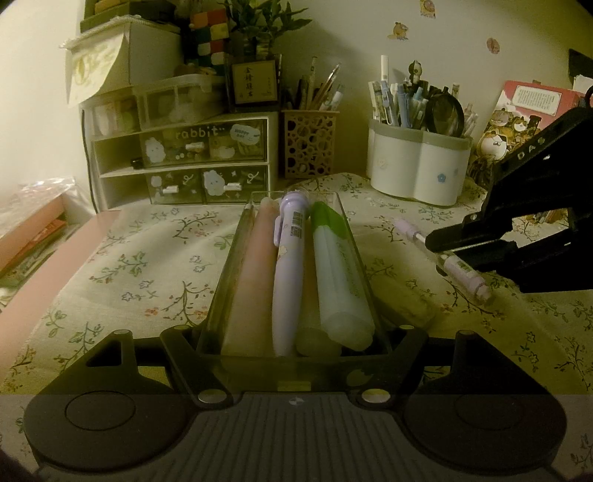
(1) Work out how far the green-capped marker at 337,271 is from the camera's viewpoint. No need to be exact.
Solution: approx. 13 cm
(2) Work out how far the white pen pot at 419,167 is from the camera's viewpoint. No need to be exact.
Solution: approx. 30 cm
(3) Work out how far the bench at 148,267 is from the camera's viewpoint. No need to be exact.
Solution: approx. 20 cm
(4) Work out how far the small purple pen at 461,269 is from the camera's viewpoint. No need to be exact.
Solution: approx. 14 cm
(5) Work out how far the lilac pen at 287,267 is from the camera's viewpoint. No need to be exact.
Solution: approx. 13 cm
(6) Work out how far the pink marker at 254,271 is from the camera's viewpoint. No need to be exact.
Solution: approx. 13 cm
